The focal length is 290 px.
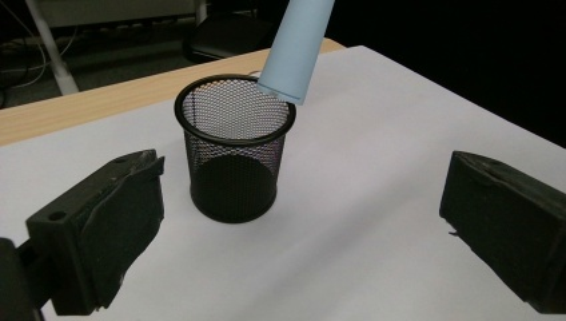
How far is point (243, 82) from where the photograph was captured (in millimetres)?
250

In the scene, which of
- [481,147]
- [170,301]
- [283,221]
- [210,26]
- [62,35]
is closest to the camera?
[170,301]

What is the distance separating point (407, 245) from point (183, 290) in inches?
7.81

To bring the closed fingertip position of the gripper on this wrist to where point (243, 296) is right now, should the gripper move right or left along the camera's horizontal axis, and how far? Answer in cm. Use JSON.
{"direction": "left", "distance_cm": 3.9}

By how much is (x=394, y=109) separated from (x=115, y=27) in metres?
2.02

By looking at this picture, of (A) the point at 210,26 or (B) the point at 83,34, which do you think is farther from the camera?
(B) the point at 83,34

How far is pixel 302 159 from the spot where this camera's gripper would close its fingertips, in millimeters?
218

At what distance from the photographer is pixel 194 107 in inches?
9.45

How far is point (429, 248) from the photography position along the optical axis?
0.885ft

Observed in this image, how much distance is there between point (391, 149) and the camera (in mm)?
366

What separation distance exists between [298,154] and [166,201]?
149mm

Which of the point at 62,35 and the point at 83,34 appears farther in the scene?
the point at 83,34

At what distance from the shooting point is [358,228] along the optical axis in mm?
274

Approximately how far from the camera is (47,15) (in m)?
1.23

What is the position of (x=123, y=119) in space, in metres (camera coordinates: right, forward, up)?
(-0.185, 0.334, 0.048)

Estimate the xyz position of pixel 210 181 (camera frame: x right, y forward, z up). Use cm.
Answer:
(-5.7, 22.7, -1.6)

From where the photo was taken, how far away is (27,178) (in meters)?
0.26

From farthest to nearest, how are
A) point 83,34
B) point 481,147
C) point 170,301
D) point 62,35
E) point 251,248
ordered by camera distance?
point 83,34, point 62,35, point 481,147, point 251,248, point 170,301

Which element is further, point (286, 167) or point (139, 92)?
point (139, 92)

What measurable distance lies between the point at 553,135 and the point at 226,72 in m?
0.68

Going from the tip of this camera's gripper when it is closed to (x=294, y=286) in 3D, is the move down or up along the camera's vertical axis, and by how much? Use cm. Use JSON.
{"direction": "down", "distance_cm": 9.7}

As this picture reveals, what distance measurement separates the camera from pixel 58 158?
0.925 feet

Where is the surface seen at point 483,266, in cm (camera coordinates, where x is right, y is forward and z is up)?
(18.4, 26.4, -9.7)

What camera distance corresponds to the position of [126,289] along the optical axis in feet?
0.68

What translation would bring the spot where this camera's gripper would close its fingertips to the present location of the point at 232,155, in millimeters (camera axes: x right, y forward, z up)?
(-45, 89, 5)

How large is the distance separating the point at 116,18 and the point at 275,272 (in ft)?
5.34

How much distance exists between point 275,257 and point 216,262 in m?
0.05
